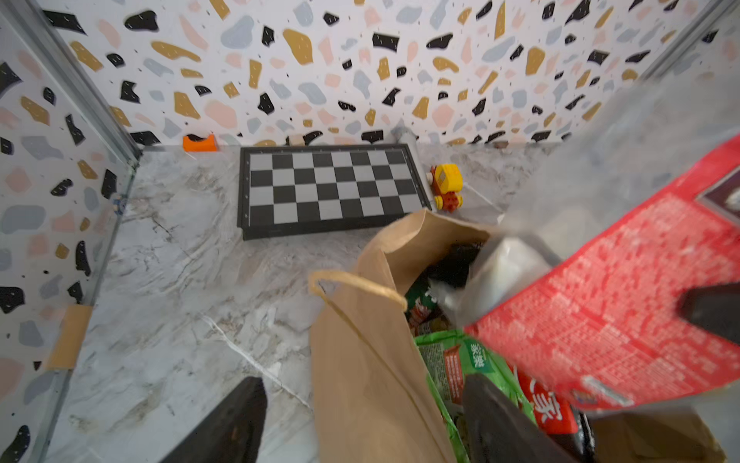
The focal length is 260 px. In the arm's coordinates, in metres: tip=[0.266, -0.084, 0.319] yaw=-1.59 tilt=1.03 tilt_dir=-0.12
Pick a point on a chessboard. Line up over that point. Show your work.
Chessboard: pixel (306, 188)
Spot straight below the gripper: (327, 404)
Offset right in the image ≈ -0.066 m
Offset up in the image ≈ 0.322 m
Image right, in the arm's axes = (cos(yaw), sin(yaw)) = (cos(-1.59), sin(-1.59)) = (-0.019, -1.000)
Image up, in the arm's axes = (-sin(yaw), cos(yaw)) = (1.000, -0.019)
Move = offset right × image right + offset up × image up = -0.066 × (-0.019, -1.000) + 0.322 × (1.000, -0.019) = (0.323, 0.060) m
New position = tip + move = (0.266, -0.084) + (0.323, 0.060) = (0.589, -0.024) m
Length of the move = √(0.323² + 0.060²) = 0.329 m
Already lined up (within 0.02 m)? 0.329 ≥ 0.02, so no
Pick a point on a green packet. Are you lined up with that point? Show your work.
Green packet: pixel (456, 357)
Spot straight below the gripper: (327, 404)
Offset right in the image ≈ 0.110 m
Offset up in the image ≈ 0.033 m
Image right, in the arm's axes = (cos(yaw), sin(yaw)) = (cos(-1.59), sin(-1.59)) = (-0.019, -1.000)
Image up, in the arm's axes = (-sin(yaw), cos(yaw)) = (1.000, -0.019)
Move = offset right × image right + offset up × image up = 0.110 × (-0.019, -1.000) + 0.033 × (1.000, -0.019) = (0.031, -0.111) m
New position = tip + move = (0.266, -0.084) + (0.031, -0.111) = (0.297, -0.195) m
Length of the move = √(0.031² + (-0.111)²) = 0.115 m
Lined up (within 0.02 m)? 0.115 ≥ 0.02, so no
